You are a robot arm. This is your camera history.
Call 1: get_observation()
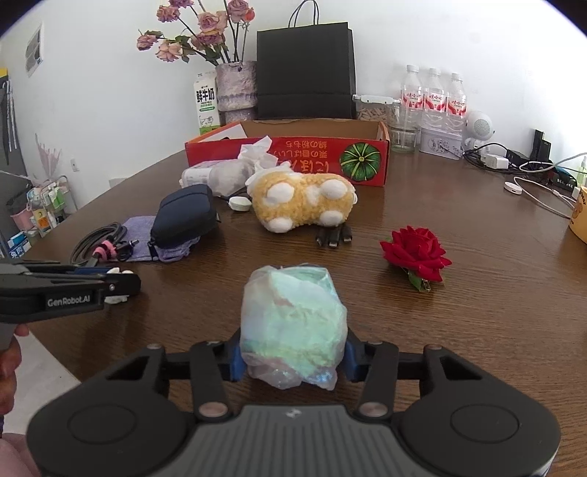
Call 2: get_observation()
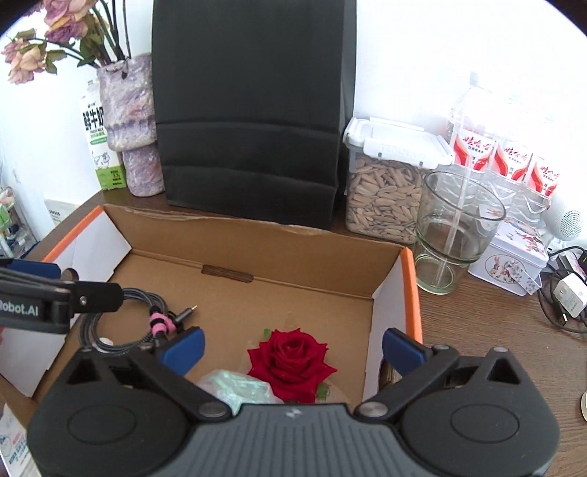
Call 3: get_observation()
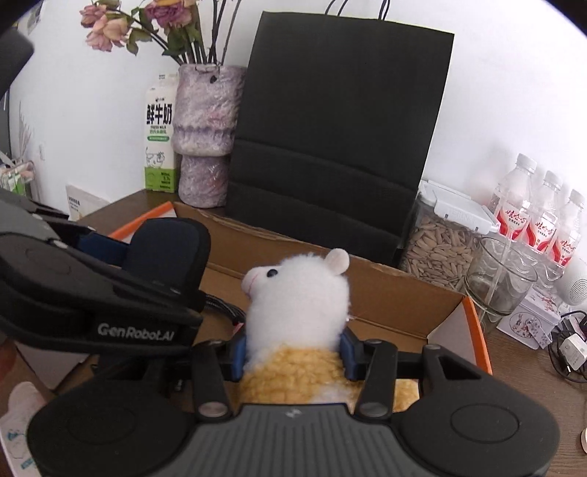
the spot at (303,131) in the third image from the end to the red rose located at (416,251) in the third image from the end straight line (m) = 0.47
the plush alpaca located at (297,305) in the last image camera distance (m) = 0.12
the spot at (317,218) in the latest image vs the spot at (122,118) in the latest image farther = spot at (122,118) in the latest image
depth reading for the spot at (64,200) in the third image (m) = 0.89
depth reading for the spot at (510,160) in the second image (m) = 0.24
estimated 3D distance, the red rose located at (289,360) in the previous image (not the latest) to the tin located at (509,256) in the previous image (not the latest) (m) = 0.27
